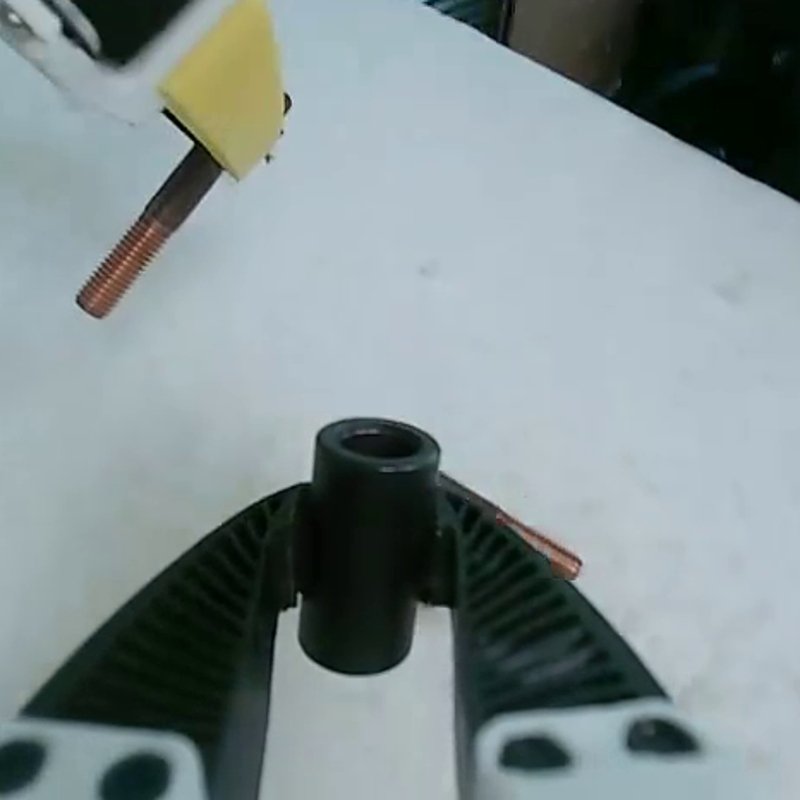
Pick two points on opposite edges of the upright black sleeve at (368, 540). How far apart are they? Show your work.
Real size ≈ 4.2 cm
Endpoints: (363, 674), (373, 418)
Size in pixels = √((373 - 363)² + (674 - 418)²) = 256 px
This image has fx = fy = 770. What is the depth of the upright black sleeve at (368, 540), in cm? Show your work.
Depth = focal length · real size / size in pixels = 770 · 4.2 / 256 = 12.6 cm
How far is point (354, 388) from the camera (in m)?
0.291
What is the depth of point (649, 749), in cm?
7.5
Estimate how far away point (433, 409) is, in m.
0.289
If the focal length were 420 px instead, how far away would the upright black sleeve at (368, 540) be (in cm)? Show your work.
Depth = focal length · real size / size in pixels = 420 · 4.2 / 256 = 6.9 cm
